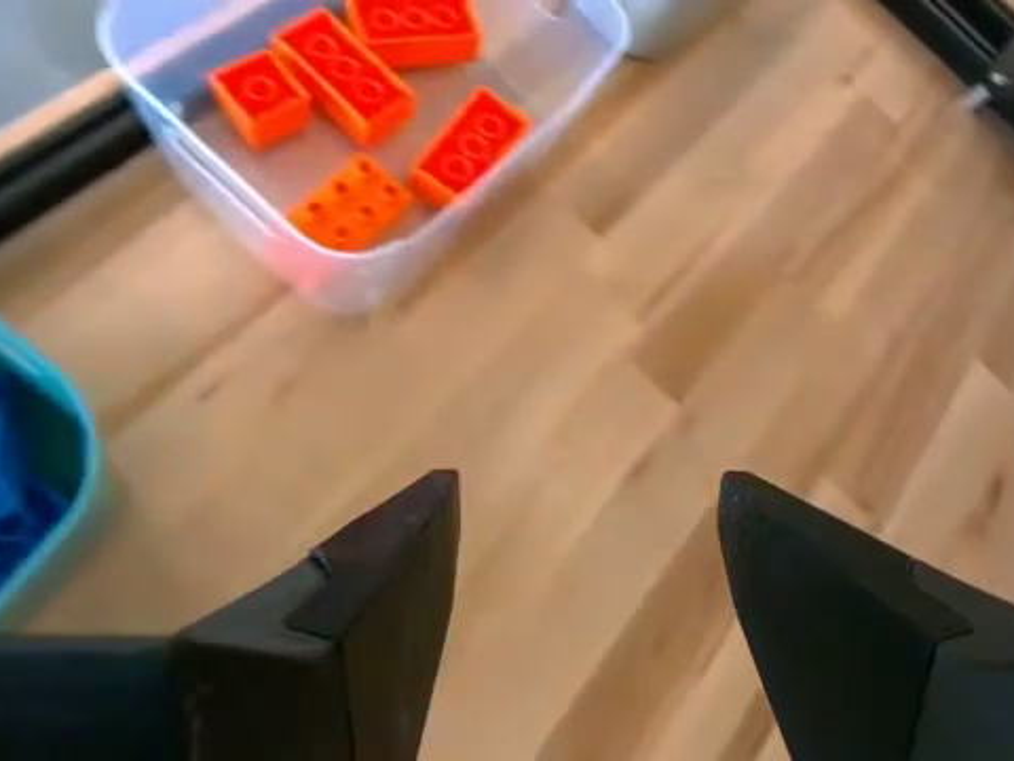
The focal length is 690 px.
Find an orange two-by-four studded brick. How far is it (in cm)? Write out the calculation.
Pixel: (419, 32)
Opposite edges: (358, 33), (480, 33)
Size in pixels = 480 − 358 = 122 px
Actual size ≈ 6.4 cm
Distance = focal length × actual size ÷ size in pixels = 690 × 6.4 ÷ 122 = 36.2 cm
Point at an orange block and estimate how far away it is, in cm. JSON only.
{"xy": [368, 98], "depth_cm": 33.3}
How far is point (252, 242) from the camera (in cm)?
30.7
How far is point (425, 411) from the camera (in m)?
0.325
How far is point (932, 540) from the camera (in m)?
0.387
